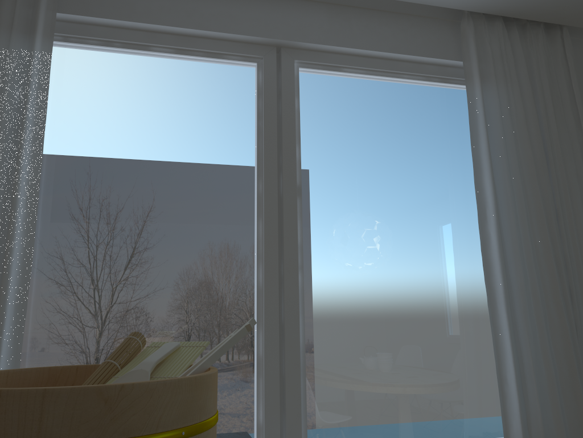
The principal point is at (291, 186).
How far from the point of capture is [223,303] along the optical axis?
2.12 m

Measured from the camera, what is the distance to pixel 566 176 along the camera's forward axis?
2541 millimetres

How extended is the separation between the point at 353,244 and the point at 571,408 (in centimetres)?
114

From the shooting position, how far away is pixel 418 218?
245 centimetres

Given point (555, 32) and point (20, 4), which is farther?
point (555, 32)

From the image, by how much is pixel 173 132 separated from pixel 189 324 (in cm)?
84

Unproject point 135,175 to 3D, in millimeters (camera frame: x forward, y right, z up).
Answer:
(2170, -673, 51)

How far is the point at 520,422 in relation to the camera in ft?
6.88

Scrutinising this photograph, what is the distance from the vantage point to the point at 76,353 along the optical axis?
1939 mm

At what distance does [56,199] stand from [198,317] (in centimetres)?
76

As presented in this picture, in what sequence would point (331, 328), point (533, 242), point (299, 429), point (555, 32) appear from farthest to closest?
point (555, 32), point (533, 242), point (331, 328), point (299, 429)

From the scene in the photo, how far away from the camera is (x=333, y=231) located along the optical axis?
7.62 feet

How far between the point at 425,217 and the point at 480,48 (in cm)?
96

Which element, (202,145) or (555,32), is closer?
(202,145)

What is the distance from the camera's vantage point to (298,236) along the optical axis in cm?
226

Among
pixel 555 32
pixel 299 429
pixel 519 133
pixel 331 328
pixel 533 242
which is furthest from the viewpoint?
pixel 555 32

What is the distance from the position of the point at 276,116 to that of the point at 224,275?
30.3 inches

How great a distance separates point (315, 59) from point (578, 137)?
1.44 metres

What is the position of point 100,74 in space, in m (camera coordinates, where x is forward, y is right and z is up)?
(2.25, -0.85, 0.50)

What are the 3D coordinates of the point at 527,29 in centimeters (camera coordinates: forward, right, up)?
(275, 129, 86)

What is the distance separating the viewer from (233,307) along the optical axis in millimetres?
2126

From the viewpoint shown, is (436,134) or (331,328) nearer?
(331,328)

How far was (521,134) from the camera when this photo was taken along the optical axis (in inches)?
99.3
